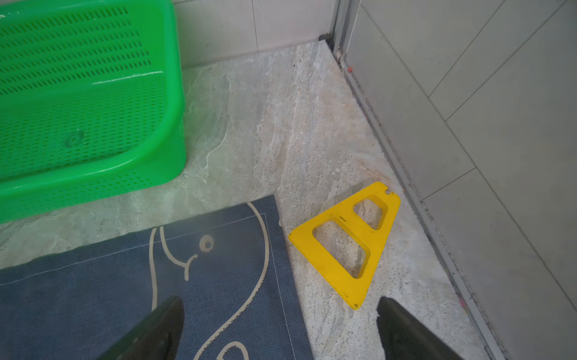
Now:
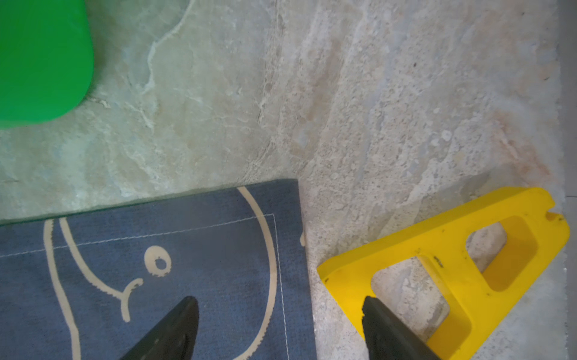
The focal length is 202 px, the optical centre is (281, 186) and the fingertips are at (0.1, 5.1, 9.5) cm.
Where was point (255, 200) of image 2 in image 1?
[255, 207]
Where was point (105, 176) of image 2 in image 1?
[182, 206]
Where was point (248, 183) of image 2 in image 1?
[250, 200]
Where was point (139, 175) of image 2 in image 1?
[198, 203]
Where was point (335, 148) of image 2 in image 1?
[288, 181]
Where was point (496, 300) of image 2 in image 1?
[377, 234]
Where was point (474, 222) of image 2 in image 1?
[354, 199]
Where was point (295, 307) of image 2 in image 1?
[280, 259]
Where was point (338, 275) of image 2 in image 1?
[296, 231]
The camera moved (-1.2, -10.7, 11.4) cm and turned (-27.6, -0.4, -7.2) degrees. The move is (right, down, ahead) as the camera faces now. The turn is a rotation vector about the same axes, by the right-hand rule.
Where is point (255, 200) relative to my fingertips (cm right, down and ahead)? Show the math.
Match in image 1: (255, 207)
Lens distortion: small
Corrected for the turn = (255, 207) rotated by (27.6, 0.4, 7.2) degrees = (259, 102)
Disparity in y = 102 − 200 = -98 px
Pixels from centre = 102 − 186 = -84 px
Depth = (focal length × move down − pixels from centre × move ahead) / disparity = (202 × (-10.7) − (-84) × 11.4) / (-98) = (-2161.4 − (-957.6)) / (-98) = -1203.8 / (-98) = 12.3 cm
Right of the camera = (x − centre x) × depth / focal length = (255 − 281) × 12.3 / 202 = -1.6 cm
Down from the camera = (y − centre y) × depth / focal length = (200 − 186) × 12.3 / 202 = 0.9 cm
From the fingertips = (right, down, depth) − fingertips = (-1.6, 0.9, 12.3) − (0.1, 5.1, 9.5) = (-1.7, -4.2, 2.8) cm
Would closing now pinch that exact spot? no
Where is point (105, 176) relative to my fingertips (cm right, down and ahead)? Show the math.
Match in image 1: (182, 206)
Lens distortion: small
Corrected for the turn = (182, 206) rotated by (27.6, 0.4, 7.2) degrees = (180, 91)
Disparity in y = 91 − 176 = -85 px
Pixels from centre = 91 − 186 = -95 px
Depth = (focal length × move down − pixels from centre × move ahead) / disparity = (202 × (-10.7) − (-95) × 11.4) / (-85) = (-2161.4 − (-1083)) / (-85) = -1078.4 / (-85) = 12.7 cm
Right of the camera = (x − centre x) × depth / focal length = (105 − 281) × 12.7 / 202 = -11.1 cm
Down from the camera = (y − centre y) × depth / focal length = (176 − 186) × 12.7 / 202 = -0.6 cm
From the fingertips = (right, down, depth) − fingertips = (-11.1, -0.6, 12.7) − (0.1, 5.1, 9.5) = (-11.2, -5.7, 3.2) cm
Would closing now pinch that exact spot? no
